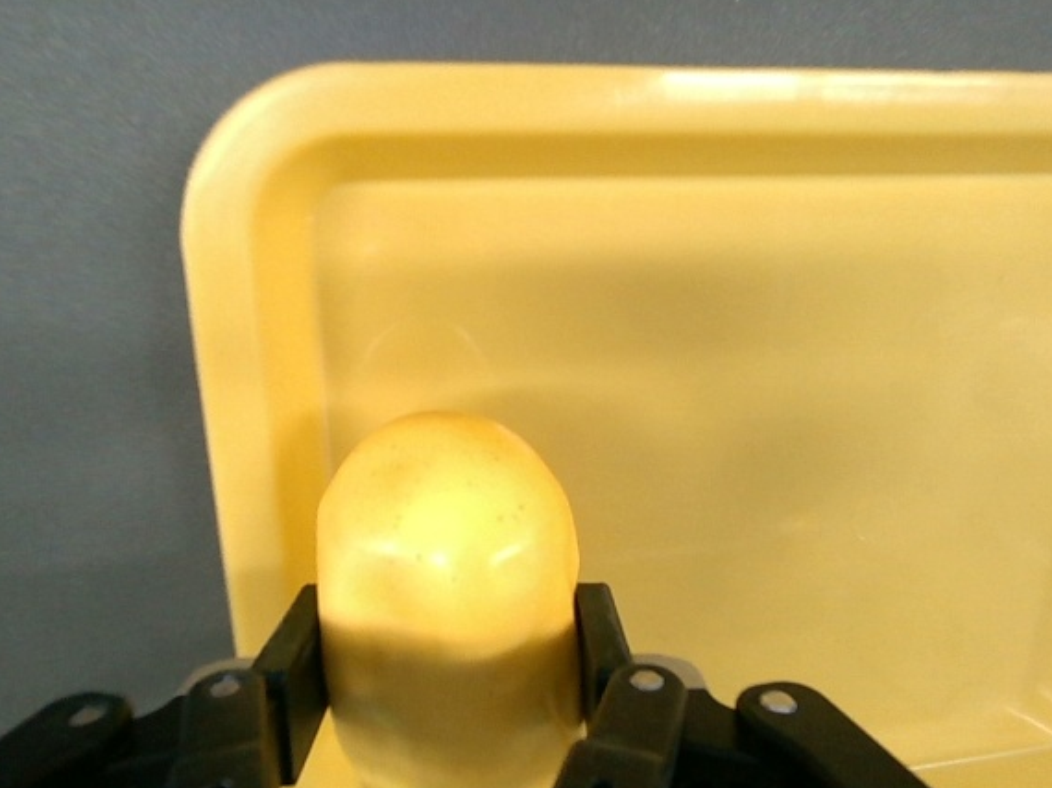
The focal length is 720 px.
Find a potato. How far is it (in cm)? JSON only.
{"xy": [449, 578], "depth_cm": 12.9}
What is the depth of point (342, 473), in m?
0.15
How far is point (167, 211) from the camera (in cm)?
17.8
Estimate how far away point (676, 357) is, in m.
0.20
